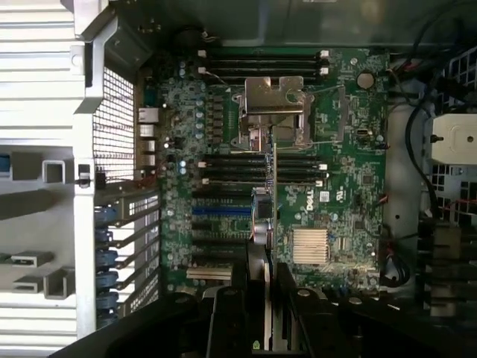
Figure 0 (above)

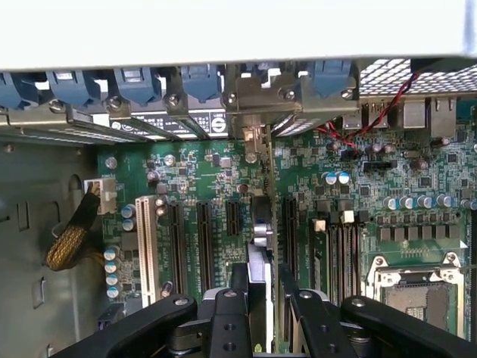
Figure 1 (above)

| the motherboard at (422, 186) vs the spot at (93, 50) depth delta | 15.7 centimetres. |
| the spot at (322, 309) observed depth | 9.4 centimetres. |
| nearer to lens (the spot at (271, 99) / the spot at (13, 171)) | The spot at (271, 99). |
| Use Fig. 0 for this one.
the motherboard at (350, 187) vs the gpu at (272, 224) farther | The motherboard. |
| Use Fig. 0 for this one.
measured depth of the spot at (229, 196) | 37.3 centimetres. |
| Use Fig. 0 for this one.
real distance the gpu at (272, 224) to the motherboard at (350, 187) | 25.2 centimetres. |
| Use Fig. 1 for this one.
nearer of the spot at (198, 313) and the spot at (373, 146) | The spot at (198, 313). |
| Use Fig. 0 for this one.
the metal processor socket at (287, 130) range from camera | 36.4 centimetres. |
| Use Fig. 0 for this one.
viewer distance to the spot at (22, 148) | 40.7 centimetres. |
